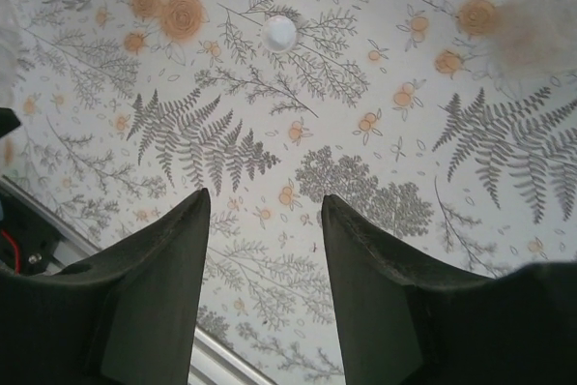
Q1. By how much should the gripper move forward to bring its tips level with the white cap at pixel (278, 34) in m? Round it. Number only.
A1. 0.21

